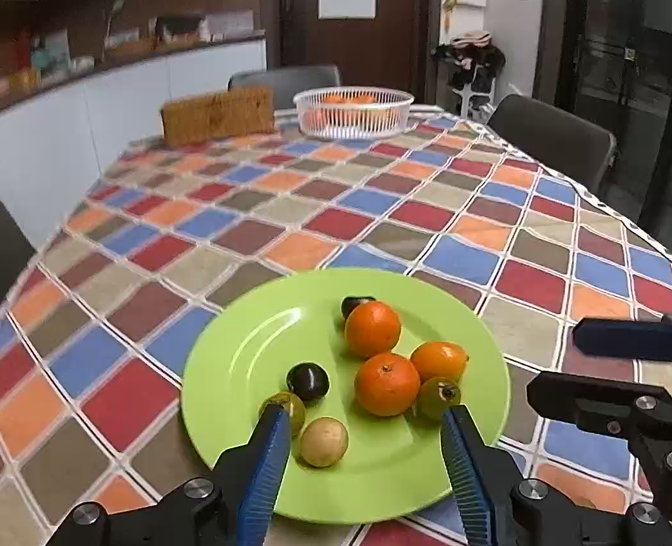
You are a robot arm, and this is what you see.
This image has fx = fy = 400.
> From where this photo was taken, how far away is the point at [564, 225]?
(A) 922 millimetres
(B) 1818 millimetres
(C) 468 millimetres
(C) 468 millimetres
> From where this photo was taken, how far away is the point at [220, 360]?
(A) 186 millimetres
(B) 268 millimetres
(B) 268 millimetres
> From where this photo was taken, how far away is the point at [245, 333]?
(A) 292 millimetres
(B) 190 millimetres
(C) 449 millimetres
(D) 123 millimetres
(A) 292 millimetres
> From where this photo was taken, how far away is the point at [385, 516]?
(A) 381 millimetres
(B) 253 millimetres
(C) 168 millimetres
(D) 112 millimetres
(C) 168 millimetres
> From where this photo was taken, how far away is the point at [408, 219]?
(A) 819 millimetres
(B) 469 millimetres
(B) 469 millimetres
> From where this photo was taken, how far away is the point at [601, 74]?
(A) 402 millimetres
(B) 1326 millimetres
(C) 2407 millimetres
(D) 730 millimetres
(B) 1326 millimetres
